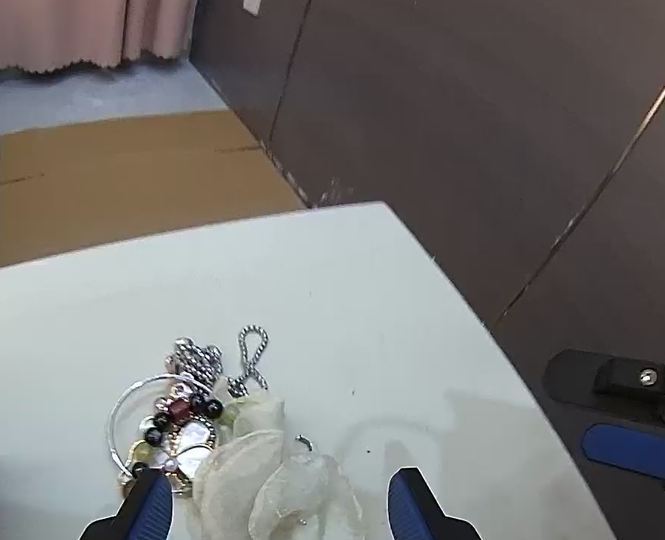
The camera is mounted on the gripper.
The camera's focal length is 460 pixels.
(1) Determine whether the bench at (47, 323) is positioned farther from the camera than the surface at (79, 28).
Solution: no
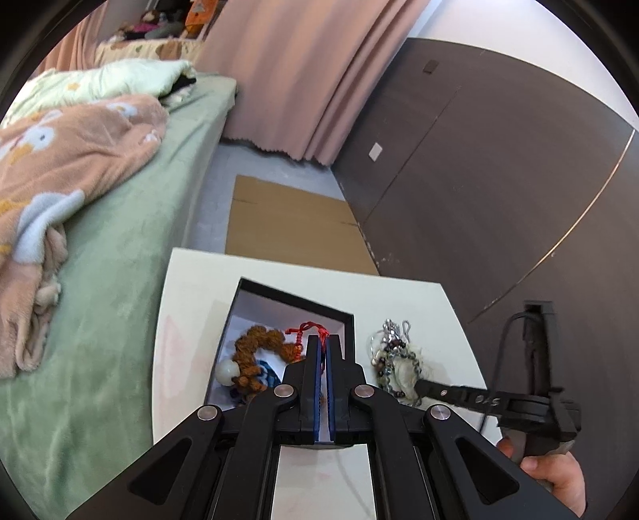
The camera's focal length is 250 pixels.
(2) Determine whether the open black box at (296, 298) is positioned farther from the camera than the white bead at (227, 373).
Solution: yes
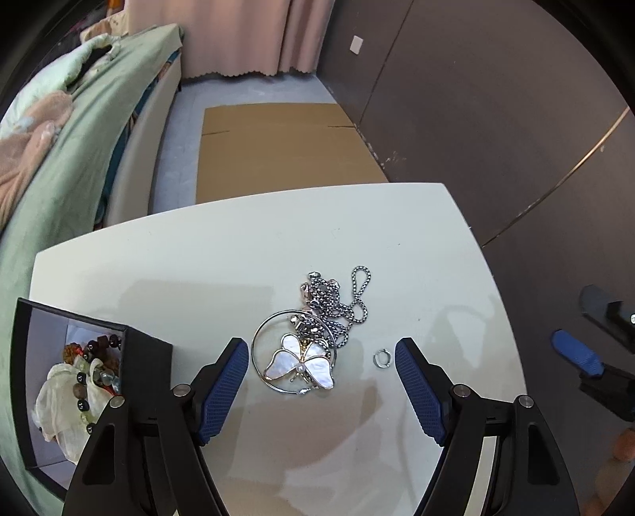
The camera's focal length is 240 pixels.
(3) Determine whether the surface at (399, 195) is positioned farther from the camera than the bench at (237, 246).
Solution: yes
